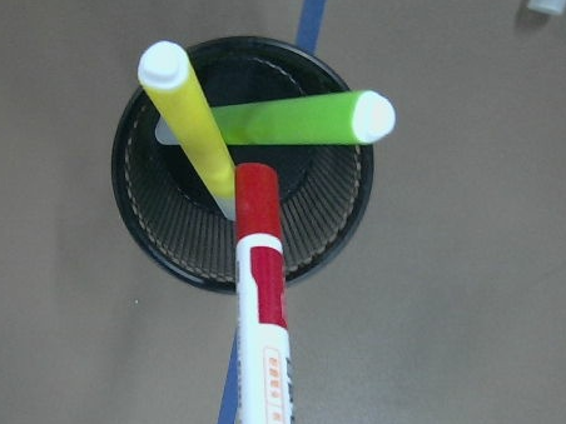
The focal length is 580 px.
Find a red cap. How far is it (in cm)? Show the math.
Position in the image: (257, 179)
Edge pixels: (236, 201), (278, 201)
Size in pixels = 278 - 236 = 42 px
Actual size: about 1.3 cm
Depth = focal length * actual size / size in pixels = 580 * 1.3 / 42 = 18.0 cm
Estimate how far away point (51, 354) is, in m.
0.330
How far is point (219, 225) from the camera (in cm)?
28.2
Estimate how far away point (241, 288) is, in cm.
15.9
